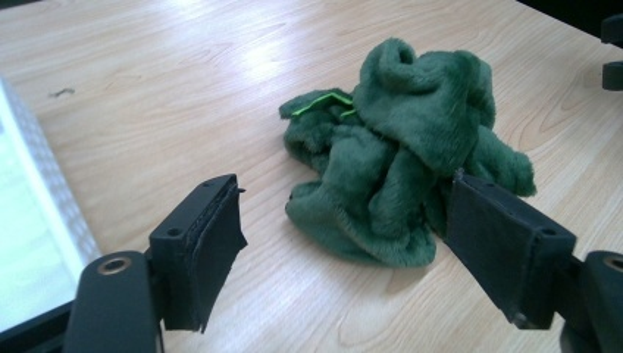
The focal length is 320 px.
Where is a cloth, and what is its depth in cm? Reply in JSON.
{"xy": [385, 138], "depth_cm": 17.9}
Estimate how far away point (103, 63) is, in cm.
30.2
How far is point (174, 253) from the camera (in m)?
0.068
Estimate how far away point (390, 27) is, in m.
0.378
